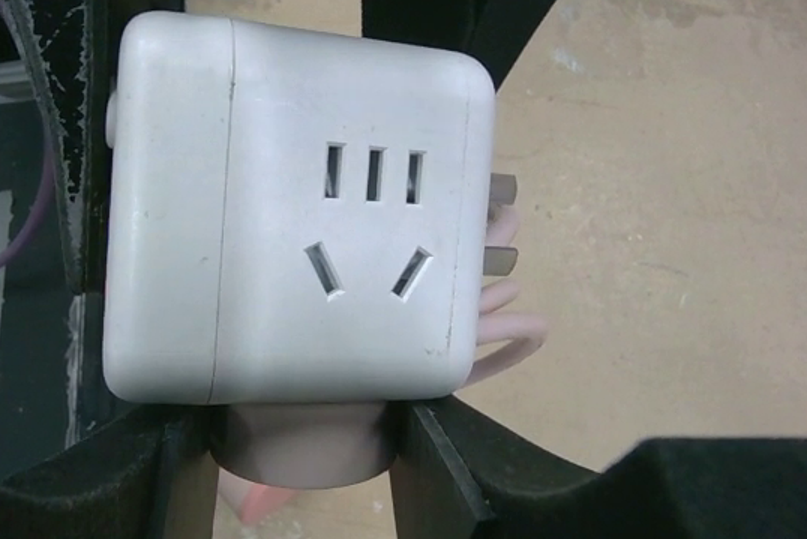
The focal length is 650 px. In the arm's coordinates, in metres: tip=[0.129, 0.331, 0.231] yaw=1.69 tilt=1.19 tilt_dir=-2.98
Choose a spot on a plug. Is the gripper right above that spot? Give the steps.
Plug: pixel (303, 138)
Spot straight below the gripper: (305, 344)
Offset right in the image ≈ 0.007 m
Offset up in the image ≈ 0.016 m
Image right, in the arm's axes = (cos(yaw), sin(yaw)) = (cos(1.69), sin(1.69)) = (-0.119, 0.993)
Image up, in the arm's axes = (-sin(yaw), cos(yaw)) = (-0.993, -0.119)
Move = offset right × image right + offset up × image up = 0.007 × (-0.119, 0.993) + 0.016 × (-0.993, -0.119) = (-0.017, 0.005) m
Goal = tip + move = (0.129, 0.331) + (-0.017, 0.005) = (0.112, 0.336) m
Distance to move = √((-0.017)² + 0.005²) = 0.018 m
Lined up (within 0.02 m)? 0.018 < 0.02, so yes
